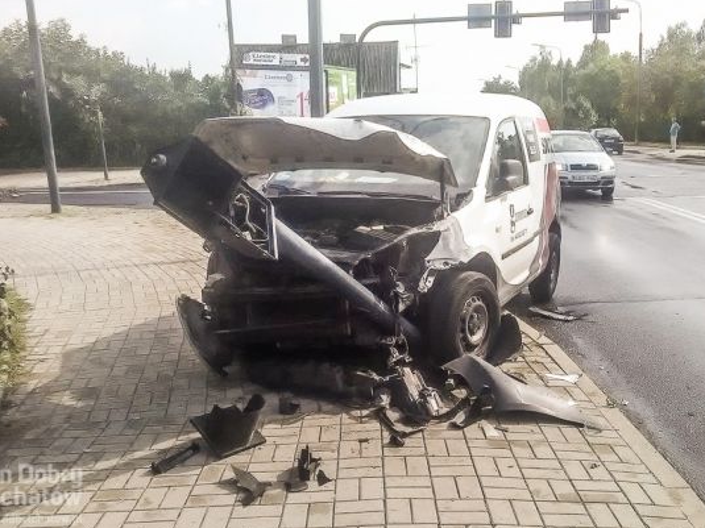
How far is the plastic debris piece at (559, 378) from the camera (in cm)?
548.8
